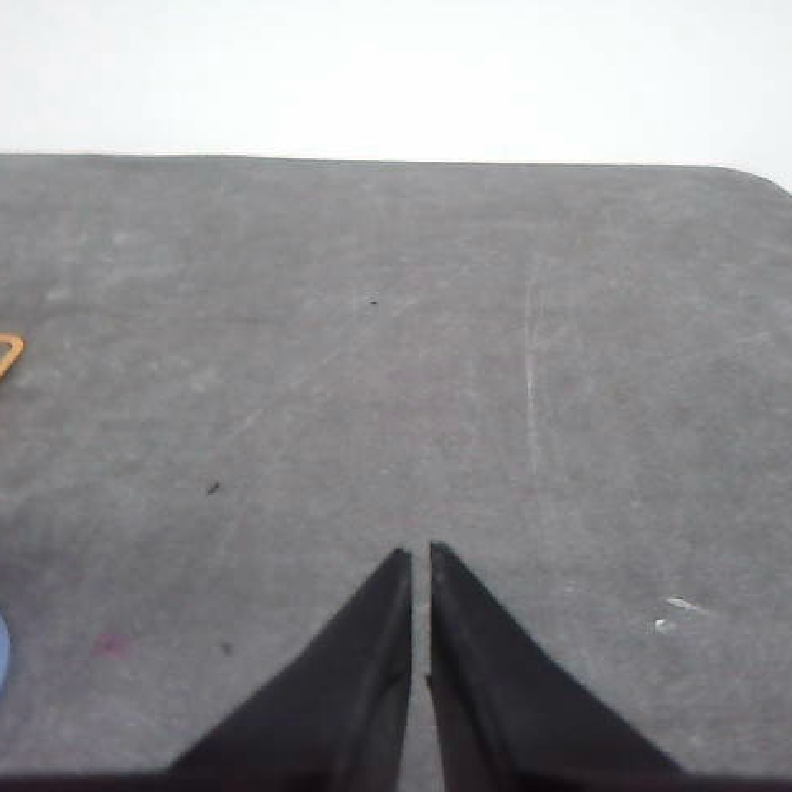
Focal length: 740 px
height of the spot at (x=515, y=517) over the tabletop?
Its height is 0 mm.
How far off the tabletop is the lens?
It's 205 mm up.
